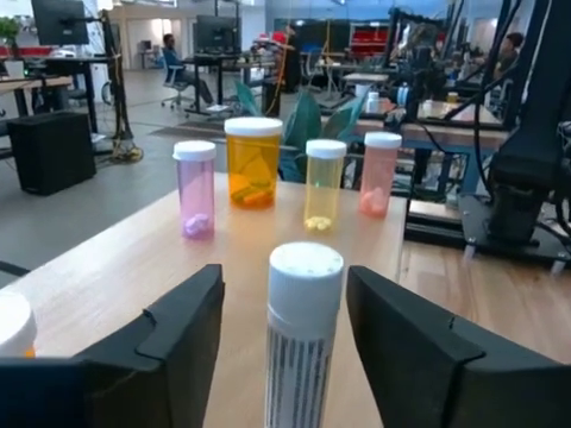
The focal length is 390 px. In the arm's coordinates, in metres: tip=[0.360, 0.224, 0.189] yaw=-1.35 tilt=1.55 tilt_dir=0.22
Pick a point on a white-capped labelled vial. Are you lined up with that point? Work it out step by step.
White-capped labelled vial: at (306, 275)
Spot straight below the gripper: (286, 426)
Gap right in the picture ≈ 0.000 m
Gap up in the picture ≈ -0.021 m, ignoring height (the point only appears above the landing spot because of the viewpoint)
Picture right, in the arm's axes = (cos(yaw), sin(yaw)) = (cos(-1.35), sin(-1.35)) = (0.219, -0.976)
Picture up, in the arm's axes = (-sin(yaw), cos(yaw)) = (0.976, 0.219)
Move = gap right · picture right + gap up · picture up = 0.000 · (0.219, -0.976) + (-0.021) · (0.976, 0.219) = (-0.020, -0.005) m
New position = tip + move = (0.360, 0.224) + (-0.020, -0.005) = (0.340, 0.219) m
Distance to move = √((-0.020)² + (-0.005)²) = 0.021 m
Lined up (within 0.02 m)? 0.021 ≥ 0.02, so no
